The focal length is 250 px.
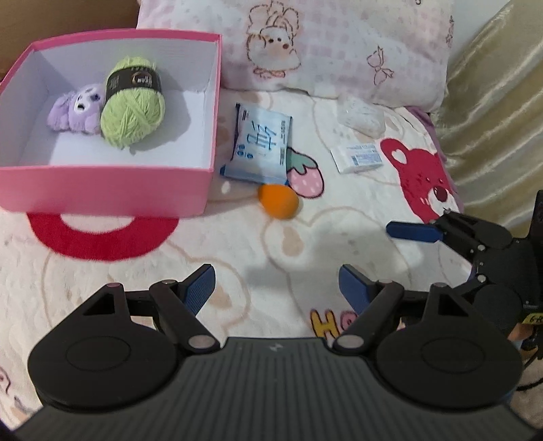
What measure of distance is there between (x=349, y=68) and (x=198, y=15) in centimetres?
26.4

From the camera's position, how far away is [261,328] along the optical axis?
249mm

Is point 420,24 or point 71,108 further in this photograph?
point 420,24

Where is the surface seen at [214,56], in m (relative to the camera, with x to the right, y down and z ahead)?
(-0.079, -0.200, 0.283)

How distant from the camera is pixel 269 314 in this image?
25.9 cm

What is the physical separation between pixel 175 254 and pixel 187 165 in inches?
4.38

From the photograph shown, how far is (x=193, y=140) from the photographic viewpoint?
1.024ft

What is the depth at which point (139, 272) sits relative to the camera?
0.753ft

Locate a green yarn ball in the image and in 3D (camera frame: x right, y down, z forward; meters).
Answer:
(134, 105), at (-0.152, -0.112, 0.227)

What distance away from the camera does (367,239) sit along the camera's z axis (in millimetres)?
336

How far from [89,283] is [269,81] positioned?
37.5cm

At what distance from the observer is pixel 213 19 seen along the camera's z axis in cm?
27.3

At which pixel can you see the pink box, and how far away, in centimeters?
(102, 187), 18.0 centimeters

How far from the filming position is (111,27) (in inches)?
10.99

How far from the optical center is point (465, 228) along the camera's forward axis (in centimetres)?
19.1

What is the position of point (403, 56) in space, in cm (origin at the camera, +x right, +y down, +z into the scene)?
(25.3, -30.0, 38.3)

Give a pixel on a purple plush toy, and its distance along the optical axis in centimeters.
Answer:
(76, 109), 23.0 centimeters

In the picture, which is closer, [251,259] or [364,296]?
[364,296]

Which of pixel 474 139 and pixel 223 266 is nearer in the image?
pixel 223 266

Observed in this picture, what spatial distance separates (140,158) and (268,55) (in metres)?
0.237
